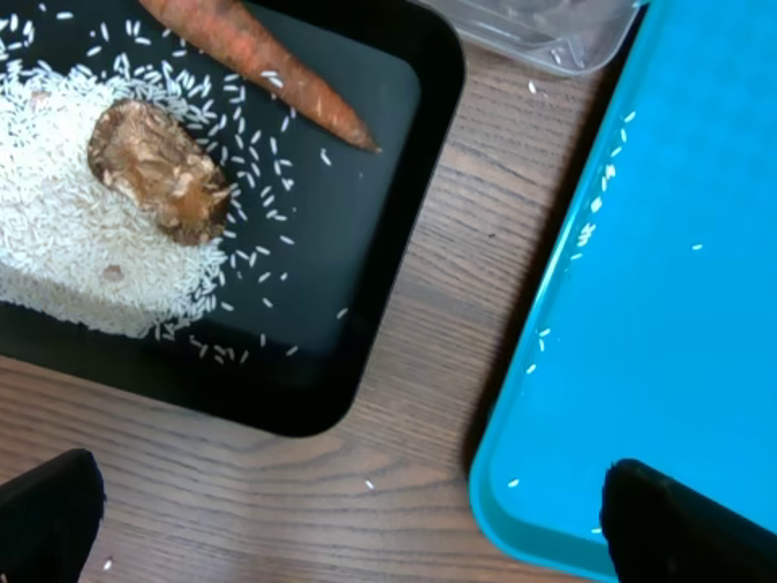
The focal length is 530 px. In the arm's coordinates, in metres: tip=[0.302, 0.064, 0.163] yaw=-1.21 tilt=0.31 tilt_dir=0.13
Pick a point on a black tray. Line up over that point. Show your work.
Black tray: pixel (379, 46)
Going straight down, the gripper lands at: (326, 309)
Gap right in the picture ≈ 0.023 m
Gap up in the picture ≈ 0.123 m
Picture right, in the arm's axes = (cos(yaw), sin(yaw)) = (cos(-1.21), sin(-1.21)) = (0.353, -0.936)
Picture up, in the arm's axes = (-sin(yaw), cos(yaw)) = (0.936, 0.353)
Move = gap right × picture right + gap up × picture up = 0.023 × (0.353, -0.936) + 0.123 × (0.936, 0.353) = (0.123, 0.022) m
New position = tip + move = (0.302, 0.064) + (0.123, 0.022) = (0.425, 0.086) m
Length of the move = √(0.123² + 0.022²) = 0.125 m
Lined up already (within 0.02 m)? 0.125 ≥ 0.02, so no
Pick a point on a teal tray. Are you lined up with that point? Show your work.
Teal tray: pixel (688, 365)
Going straight down, the gripper lands at: (326, 309)
Gap right in the picture ≈ 0.195 m
Gap up in the picture ≈ -0.031 m
Picture right, in the arm's axes = (cos(yaw), sin(yaw)) = (cos(-1.21), sin(-1.21)) = (0.353, -0.936)
Picture up, in the arm's axes = (-sin(yaw), cos(yaw)) = (0.936, 0.353)
Move = gap right × picture right + gap up × picture up = 0.195 × (0.353, -0.936) + (-0.031) × (0.936, 0.353) = (0.040, -0.193) m
New position = tip + move = (0.302, 0.064) + (0.040, -0.193) = (0.342, -0.129) m
Length of the move = √(0.040² + (-0.193)²) = 0.197 m
Lined up (within 0.02 m)? 0.197 ≥ 0.02, so no
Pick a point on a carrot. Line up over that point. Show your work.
Carrot: pixel (217, 25)
Going straight down, the gripper lands at: (326, 309)
Gap right in the picture ≈ -0.046 m
Gap up in the picture ≈ 0.123 m
Picture right, in the arm's axes = (cos(yaw), sin(yaw)) = (cos(-1.21), sin(-1.21)) = (0.353, -0.936)
Picture up, in the arm's axes = (-sin(yaw), cos(yaw)) = (0.936, 0.353)
Move = gap right × picture right + gap up × picture up = -0.046 × (0.353, -0.936) + 0.123 × (0.936, 0.353) = (0.099, 0.086) m
New position = tip + move = (0.302, 0.064) + (0.099, 0.086) = (0.401, 0.150) m
Length of the move = √(0.099² + 0.086²) = 0.131 m
Lined up already (within 0.02 m)? 0.131 ≥ 0.02, so no
